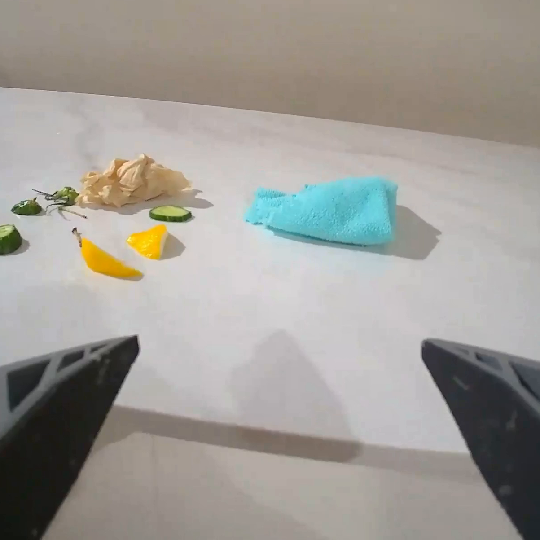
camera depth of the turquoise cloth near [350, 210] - 31 centimeters
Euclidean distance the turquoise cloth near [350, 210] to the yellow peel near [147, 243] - 14 centimeters
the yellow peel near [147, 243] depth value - 26 centimeters
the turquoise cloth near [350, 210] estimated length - 11 centimeters
